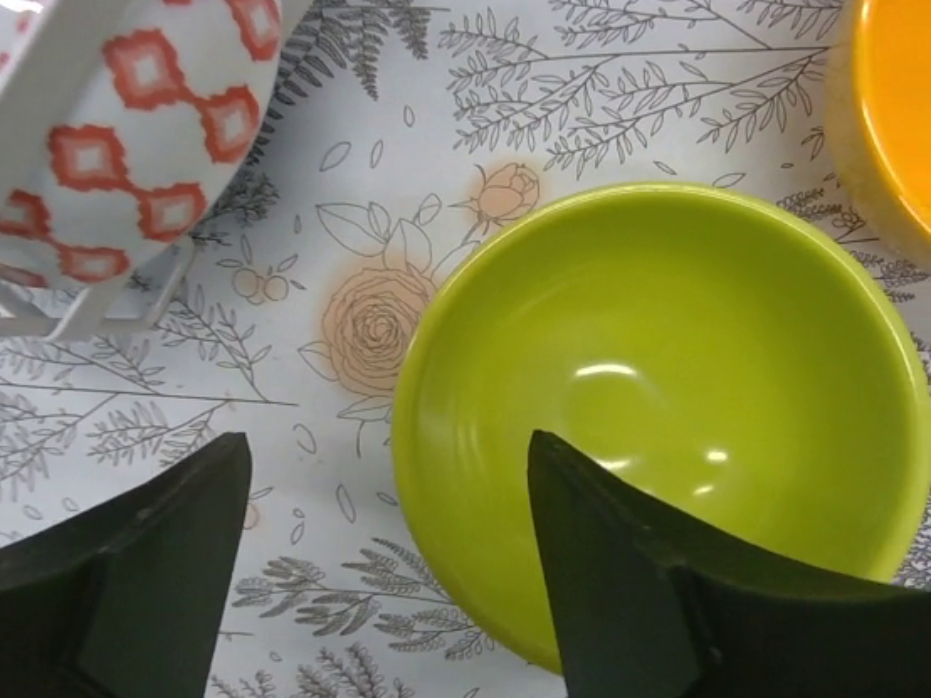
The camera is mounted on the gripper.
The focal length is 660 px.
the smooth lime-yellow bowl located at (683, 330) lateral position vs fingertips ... right 7.2 centimetres
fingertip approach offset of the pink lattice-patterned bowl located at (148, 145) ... 3.9 centimetres
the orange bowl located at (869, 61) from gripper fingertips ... 12.7 centimetres
